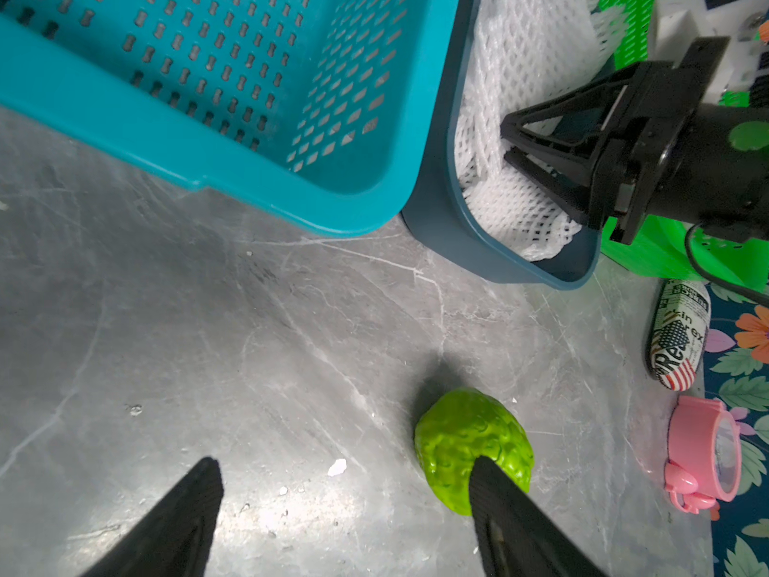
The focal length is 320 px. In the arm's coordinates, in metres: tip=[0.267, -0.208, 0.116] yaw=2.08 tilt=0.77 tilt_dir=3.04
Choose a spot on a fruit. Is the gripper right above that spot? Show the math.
Fruit: at (465, 439)
Where the gripper would land: (263, 407)
Error right in the image ≈ 0.109 m
Error up in the image ≈ -0.020 m
Image right, in the arm's axes = (cos(yaw), sin(yaw)) = (cos(2.08), sin(2.08)) = (-0.487, 0.873)
Image up, in the arm's axes = (-sin(yaw), cos(yaw)) = (-0.873, -0.487)
Move = error right · image right + error up · image up = 0.109 · (-0.487, 0.873) + (-0.020) · (-0.873, -0.487) = (-0.036, 0.105) m
Target = tip + move = (0.267, -0.208) + (-0.036, 0.105) = (0.231, -0.103) m
Length of the move = √((-0.036)² + 0.105²) = 0.111 m
Lined up (within 0.02 m)? 0.111 ≥ 0.02, so no
